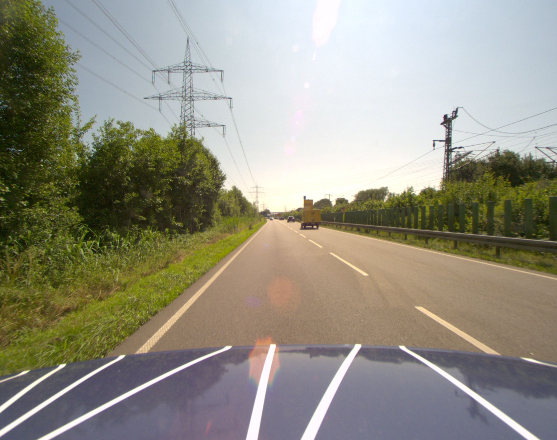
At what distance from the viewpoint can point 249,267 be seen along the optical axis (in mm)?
8453

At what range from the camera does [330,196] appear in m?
76.5

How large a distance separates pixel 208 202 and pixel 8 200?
18.8 meters

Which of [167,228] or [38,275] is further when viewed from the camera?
[167,228]

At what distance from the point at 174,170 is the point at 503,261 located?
50.2 feet

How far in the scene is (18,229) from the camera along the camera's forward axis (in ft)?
20.0

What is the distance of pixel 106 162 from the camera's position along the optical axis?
35.1 ft

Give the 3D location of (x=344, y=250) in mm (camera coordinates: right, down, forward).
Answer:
(3065, 1436, 11818)

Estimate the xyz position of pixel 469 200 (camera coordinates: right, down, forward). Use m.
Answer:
(10.92, -1.11, 14.64)

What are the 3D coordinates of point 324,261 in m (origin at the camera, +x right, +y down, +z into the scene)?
(1.67, 1.51, 9.18)

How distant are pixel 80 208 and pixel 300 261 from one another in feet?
30.4

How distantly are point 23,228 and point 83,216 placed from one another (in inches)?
169

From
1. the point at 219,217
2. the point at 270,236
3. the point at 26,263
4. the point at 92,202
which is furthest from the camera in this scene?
the point at 219,217

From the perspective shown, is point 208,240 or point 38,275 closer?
point 38,275

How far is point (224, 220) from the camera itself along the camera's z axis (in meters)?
28.9

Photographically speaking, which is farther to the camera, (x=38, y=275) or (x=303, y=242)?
(x=303, y=242)

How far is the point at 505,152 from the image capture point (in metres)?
45.6

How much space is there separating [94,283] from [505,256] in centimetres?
1410

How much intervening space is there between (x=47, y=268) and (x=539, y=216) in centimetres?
1760

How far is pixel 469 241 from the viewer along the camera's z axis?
31.3 ft

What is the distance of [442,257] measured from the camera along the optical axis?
9479 mm

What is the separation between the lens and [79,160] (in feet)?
34.9

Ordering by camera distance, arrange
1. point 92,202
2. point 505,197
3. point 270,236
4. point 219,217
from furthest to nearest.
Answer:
1. point 219,217
2. point 270,236
3. point 505,197
4. point 92,202
